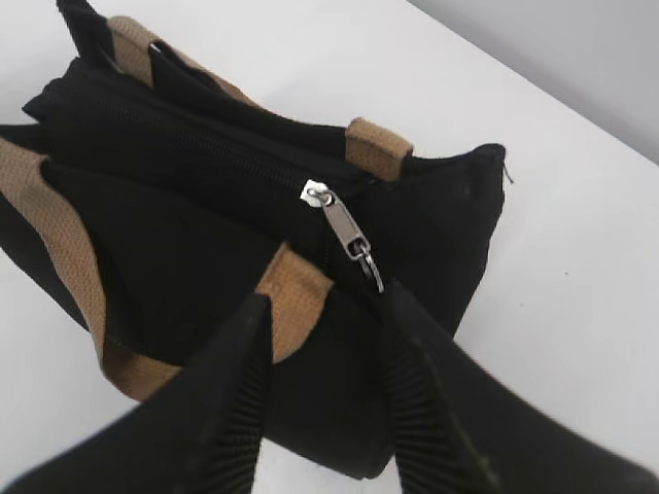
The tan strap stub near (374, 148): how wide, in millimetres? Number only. 22
